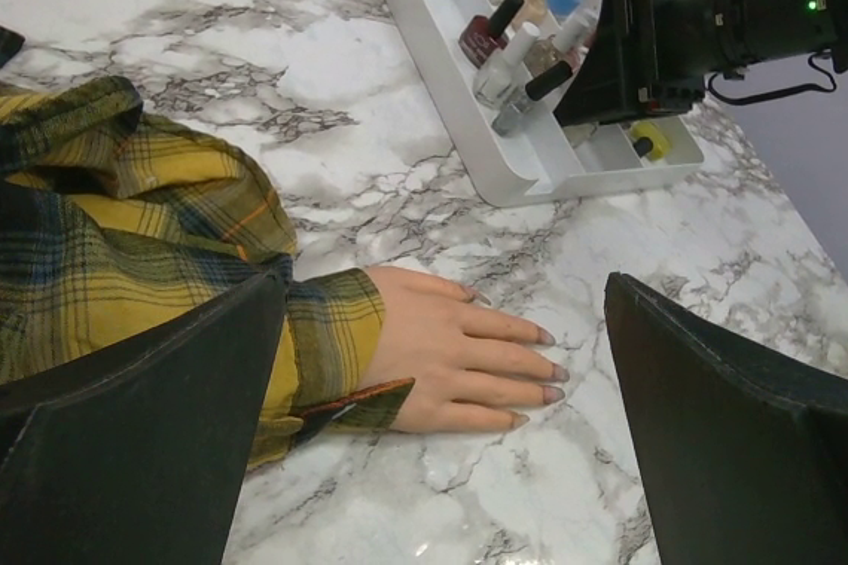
1. Suppose the nails at <558, 372> is pushed on its right side, camera view. Does it slide toward the plaid sleeve at <134, 238>? Answer in JSON.
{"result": "yes"}
2. When the plaid sleeve at <134, 238> is pulled away from the nails at <558, 372>, which side of the plaid sleeve at <134, 238> goes last, right or left? Answer in JSON.
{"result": "right"}
3. In a nearest-first ordering of the plaid sleeve at <134, 238> and the nails at <558, 372> by distance from the camera, would placing the nails at <558, 372> second be correct or wrong? Answer in JSON.
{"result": "correct"}
